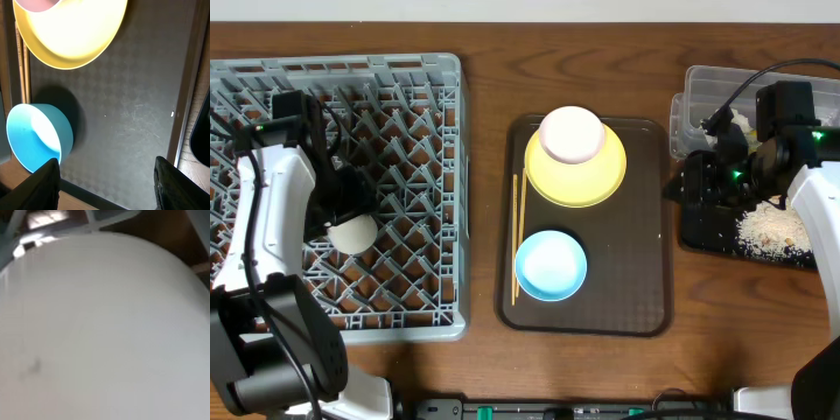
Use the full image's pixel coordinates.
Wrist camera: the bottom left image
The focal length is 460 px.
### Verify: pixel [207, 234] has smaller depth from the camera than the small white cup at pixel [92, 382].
no

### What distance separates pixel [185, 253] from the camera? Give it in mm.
177 mm

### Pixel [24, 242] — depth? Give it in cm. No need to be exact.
17 cm

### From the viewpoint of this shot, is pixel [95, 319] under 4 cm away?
no

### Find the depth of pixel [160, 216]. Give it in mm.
170 mm

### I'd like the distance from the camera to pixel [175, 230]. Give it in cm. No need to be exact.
17 cm

